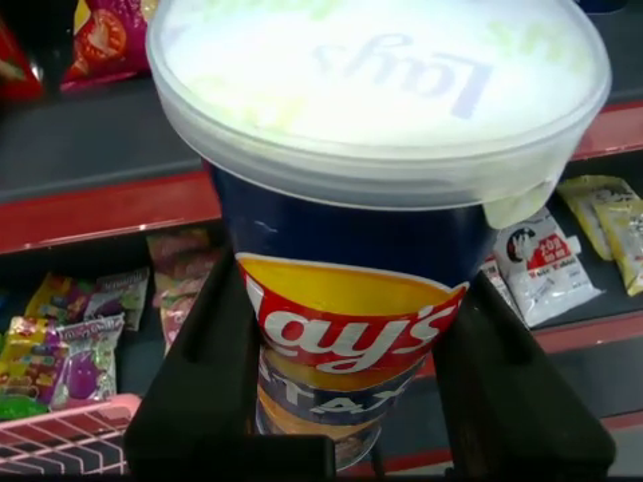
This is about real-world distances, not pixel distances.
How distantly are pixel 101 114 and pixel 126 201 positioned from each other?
0.425 ft

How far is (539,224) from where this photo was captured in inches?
29.32

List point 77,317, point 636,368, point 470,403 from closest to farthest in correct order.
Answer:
point 470,403 < point 77,317 < point 636,368

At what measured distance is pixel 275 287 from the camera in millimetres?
71

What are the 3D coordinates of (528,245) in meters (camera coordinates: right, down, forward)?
(0.344, 0.009, 0.725)

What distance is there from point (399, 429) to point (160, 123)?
2.754 ft

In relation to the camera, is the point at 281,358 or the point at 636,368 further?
the point at 636,368

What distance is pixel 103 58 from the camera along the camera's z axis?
0.426 m

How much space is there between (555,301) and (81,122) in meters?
0.697

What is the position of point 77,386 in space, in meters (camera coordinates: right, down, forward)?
(-0.374, 0.223, 0.644)

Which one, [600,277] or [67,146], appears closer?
[67,146]

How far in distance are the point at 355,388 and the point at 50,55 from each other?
1.822ft

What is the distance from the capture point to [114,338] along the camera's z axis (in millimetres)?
670

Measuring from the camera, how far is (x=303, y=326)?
0.249ft

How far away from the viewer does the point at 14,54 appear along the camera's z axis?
444mm

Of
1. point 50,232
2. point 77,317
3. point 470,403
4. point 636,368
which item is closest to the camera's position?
point 470,403

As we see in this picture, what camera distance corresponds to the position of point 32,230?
34.4cm

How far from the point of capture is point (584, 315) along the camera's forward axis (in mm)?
689

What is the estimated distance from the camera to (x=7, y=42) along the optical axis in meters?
0.441

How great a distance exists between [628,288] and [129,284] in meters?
0.849

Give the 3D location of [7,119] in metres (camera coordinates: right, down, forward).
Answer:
(-0.312, -0.121, 0.420)

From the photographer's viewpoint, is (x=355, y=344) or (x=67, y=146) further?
(x=67, y=146)

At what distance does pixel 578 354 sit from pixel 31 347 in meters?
1.176
